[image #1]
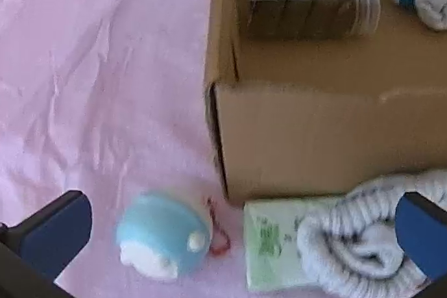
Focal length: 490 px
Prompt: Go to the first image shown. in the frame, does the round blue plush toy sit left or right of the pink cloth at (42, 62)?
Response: right

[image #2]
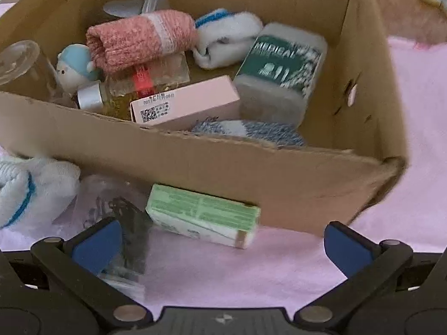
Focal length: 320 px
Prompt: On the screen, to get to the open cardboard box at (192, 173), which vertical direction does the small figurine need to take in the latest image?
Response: down

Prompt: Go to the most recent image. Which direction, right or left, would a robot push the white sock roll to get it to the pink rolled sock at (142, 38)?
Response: left

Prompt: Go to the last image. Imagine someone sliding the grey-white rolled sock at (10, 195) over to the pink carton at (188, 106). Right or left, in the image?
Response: right

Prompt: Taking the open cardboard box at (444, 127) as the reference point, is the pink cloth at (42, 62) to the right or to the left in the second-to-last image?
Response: left

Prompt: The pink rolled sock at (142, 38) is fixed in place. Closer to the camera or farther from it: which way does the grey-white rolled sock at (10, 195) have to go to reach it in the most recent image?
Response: farther

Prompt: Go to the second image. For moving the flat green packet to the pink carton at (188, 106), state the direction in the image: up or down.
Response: up

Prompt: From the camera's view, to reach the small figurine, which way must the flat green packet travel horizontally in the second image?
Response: left

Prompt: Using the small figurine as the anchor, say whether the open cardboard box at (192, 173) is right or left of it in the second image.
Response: right

